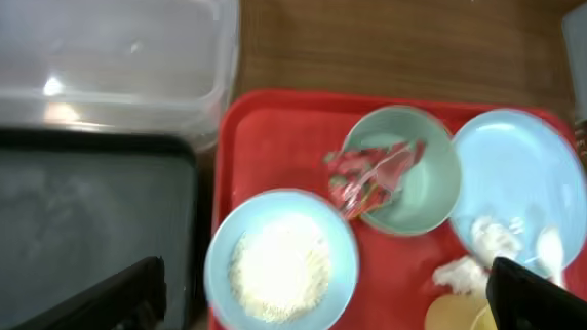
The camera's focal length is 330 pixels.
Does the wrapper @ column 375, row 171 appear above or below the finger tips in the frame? The wrapper @ column 375, row 171 appears above the finger tips in the frame.
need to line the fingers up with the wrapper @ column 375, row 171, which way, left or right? Hmm, right.
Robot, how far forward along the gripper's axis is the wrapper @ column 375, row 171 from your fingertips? The wrapper @ column 375, row 171 is 193 mm ahead.
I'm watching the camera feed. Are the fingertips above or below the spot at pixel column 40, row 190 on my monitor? The fingertips appear below the spot at pixel column 40, row 190 in the image.
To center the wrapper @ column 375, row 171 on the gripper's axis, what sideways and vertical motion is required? Move 41 mm to the right and 72 mm down.
